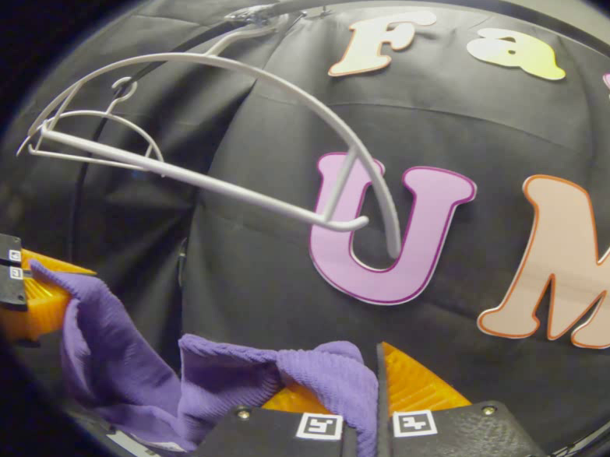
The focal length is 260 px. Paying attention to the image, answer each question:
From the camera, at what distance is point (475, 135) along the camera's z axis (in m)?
0.334

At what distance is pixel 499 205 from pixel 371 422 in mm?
397

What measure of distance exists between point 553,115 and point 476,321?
470 millimetres

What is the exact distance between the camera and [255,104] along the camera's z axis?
2.010 feet

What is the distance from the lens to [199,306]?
2.225 ft

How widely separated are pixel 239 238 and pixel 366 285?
34.2 centimetres

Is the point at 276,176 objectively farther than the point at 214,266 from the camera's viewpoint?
No

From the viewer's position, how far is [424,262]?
1.249ft

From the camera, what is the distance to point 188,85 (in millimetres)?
499

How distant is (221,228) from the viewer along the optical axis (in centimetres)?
65.4

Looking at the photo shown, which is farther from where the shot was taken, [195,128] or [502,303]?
[195,128]

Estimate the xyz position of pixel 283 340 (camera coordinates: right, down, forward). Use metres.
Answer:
(-0.061, 0.281, 0.510)

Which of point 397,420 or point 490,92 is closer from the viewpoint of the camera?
point 397,420

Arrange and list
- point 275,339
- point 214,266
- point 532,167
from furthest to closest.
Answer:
point 214,266, point 275,339, point 532,167

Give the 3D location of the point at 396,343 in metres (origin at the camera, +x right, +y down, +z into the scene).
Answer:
(0.156, 0.236, 0.381)

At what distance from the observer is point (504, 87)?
0.299 m

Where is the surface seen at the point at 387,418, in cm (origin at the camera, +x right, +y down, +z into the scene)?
(2.4, 7.5, 6.0)

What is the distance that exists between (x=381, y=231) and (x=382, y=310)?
16.5 centimetres

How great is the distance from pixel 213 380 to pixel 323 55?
818mm

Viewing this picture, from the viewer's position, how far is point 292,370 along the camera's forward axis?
10.0 cm

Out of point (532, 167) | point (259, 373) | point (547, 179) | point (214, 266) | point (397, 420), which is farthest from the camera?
point (214, 266)

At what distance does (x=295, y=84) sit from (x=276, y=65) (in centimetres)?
14.5

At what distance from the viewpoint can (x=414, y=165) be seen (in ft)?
1.322
